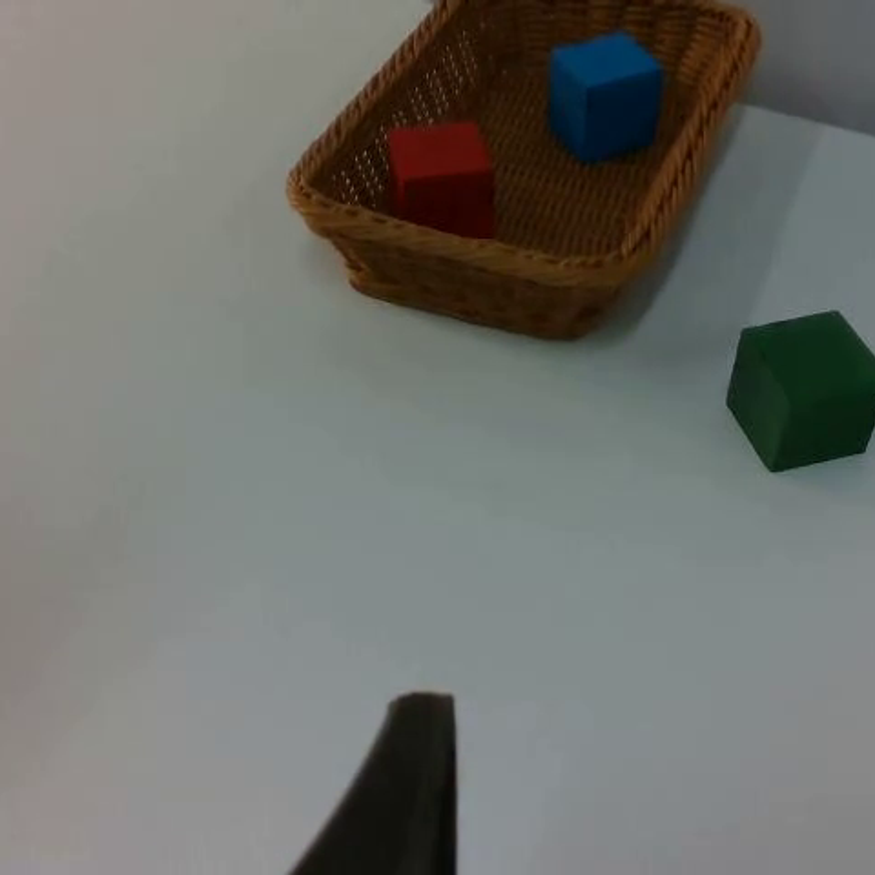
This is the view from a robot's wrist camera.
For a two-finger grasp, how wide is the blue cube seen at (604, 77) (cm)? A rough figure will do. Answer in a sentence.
A gripper closing on the blue cube seen at (604, 77) needs an opening of about 7 centimeters.
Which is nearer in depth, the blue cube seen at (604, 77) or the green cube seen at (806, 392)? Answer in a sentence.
In this photo, of the blue cube seen at (604, 77) and the green cube seen at (806, 392), the one closer to the camera is the green cube.
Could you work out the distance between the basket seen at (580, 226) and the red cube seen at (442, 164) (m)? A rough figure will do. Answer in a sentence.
The basket seen at (580, 226) and the red cube seen at (442, 164) are 0.09 meters apart.
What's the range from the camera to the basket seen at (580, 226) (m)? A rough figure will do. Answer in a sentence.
Seen from the camera, the basket seen at (580, 226) lies at a depth of 0.63 meters.
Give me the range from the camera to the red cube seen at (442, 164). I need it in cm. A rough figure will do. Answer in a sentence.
The red cube seen at (442, 164) is at a depth of 58 centimeters.
